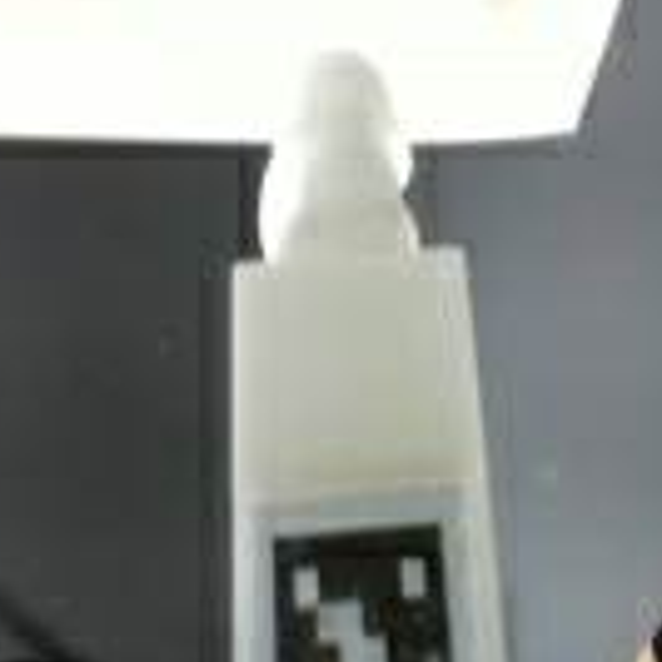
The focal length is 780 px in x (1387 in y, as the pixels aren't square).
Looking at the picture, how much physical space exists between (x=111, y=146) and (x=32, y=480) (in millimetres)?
100

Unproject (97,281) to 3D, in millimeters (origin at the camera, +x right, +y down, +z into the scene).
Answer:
(-68, -8, 229)

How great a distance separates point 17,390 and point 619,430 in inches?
8.48

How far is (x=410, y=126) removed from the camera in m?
0.171

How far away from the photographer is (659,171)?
0.764 ft

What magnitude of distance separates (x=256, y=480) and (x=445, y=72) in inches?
3.76

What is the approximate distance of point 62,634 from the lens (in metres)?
0.331

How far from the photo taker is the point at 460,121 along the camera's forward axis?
17.3 cm

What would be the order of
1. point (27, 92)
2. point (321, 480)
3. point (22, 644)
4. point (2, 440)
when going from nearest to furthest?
point (321, 480) < point (27, 92) < point (2, 440) < point (22, 644)

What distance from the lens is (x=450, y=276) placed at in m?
0.092

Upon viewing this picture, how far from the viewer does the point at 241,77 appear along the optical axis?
0.162 meters

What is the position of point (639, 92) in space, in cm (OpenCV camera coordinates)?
(8.4, -3.7, 21.7)

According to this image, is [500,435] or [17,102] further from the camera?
[500,435]

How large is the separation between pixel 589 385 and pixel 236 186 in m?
0.140

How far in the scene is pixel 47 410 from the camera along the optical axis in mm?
256

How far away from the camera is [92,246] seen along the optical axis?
22.3 cm

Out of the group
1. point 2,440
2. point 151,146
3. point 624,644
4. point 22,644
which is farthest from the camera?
point 624,644

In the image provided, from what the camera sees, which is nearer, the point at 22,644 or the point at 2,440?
the point at 2,440

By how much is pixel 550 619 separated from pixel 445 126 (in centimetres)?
24.3

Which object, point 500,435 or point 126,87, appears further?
point 500,435

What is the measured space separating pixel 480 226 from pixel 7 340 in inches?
5.65

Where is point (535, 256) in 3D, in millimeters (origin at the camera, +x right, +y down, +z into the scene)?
(63, -13, 244)

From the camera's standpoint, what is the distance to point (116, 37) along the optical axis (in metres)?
0.154
